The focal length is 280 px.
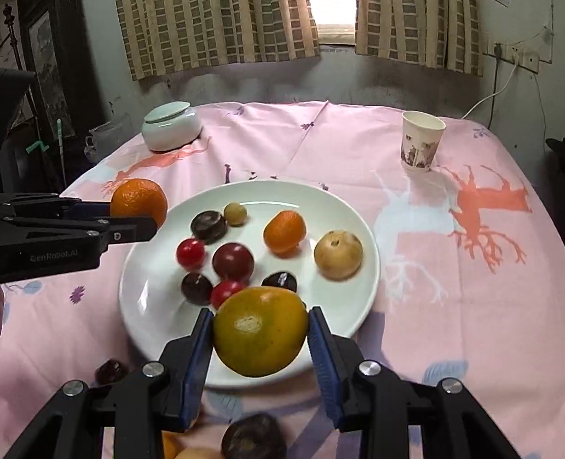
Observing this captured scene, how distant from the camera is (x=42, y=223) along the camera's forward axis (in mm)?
108

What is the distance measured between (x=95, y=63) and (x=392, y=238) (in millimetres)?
1807

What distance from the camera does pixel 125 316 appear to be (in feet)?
0.709

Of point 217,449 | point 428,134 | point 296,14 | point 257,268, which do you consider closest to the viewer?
point 217,449

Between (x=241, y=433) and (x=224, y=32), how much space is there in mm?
1202

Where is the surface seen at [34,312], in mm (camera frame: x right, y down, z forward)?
(-326, 107, 254)

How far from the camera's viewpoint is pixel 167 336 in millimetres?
227

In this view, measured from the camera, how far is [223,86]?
116.4cm

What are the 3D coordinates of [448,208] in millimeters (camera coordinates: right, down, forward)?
(219, -30, 326)

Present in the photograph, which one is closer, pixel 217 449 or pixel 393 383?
pixel 393 383

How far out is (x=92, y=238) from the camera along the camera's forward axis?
0.116m

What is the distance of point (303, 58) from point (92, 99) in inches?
49.43

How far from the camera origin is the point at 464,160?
41.5 cm

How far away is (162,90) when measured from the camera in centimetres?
123.8

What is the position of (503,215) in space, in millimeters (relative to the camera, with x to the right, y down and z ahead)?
(300, -23, 296)

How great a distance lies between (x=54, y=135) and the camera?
4.339 feet

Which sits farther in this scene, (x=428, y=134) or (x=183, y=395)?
(x=428, y=134)

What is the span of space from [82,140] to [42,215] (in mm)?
1642

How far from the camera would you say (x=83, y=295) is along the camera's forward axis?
0.277m

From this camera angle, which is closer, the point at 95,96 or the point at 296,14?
the point at 296,14

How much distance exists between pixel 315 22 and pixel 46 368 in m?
1.221

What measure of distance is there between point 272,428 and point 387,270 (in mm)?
186

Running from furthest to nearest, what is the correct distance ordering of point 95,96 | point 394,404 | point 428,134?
point 95,96 → point 428,134 → point 394,404
